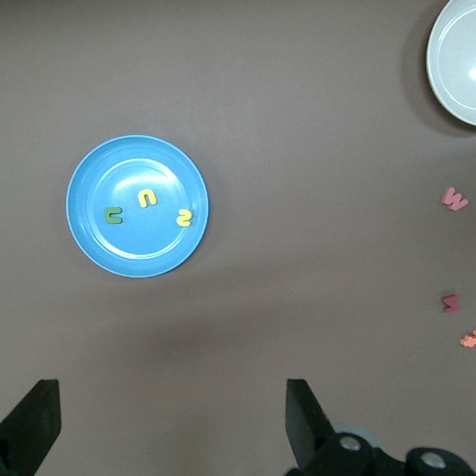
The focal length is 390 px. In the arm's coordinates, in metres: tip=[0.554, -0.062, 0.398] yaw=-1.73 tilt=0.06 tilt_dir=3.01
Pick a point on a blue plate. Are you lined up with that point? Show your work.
Blue plate: at (106, 247)
Where the gripper would land: (190, 246)
Offset right in the picture ≈ -0.122 m
Offset up in the picture ≈ 0.001 m
Picture right, in the arm's axes = (cos(yaw), sin(yaw)) = (cos(-1.73), sin(-1.73)) = (-0.159, -0.987)
Picture up, in the arm's axes = (-sin(yaw), cos(yaw)) = (0.987, -0.159)
Move = offset right × picture right + offset up × picture up = -0.122 × (-0.159, -0.987) + 0.001 × (0.987, -0.159) = (0.020, 0.120) m
Target = tip + move = (0.554, -0.062) + (0.020, 0.120) = (0.574, 0.058) m
Distance to move = √(0.020² + 0.120²) = 0.122 m
Lined up (within 0.02 m)? 0.122 ≥ 0.02, so no
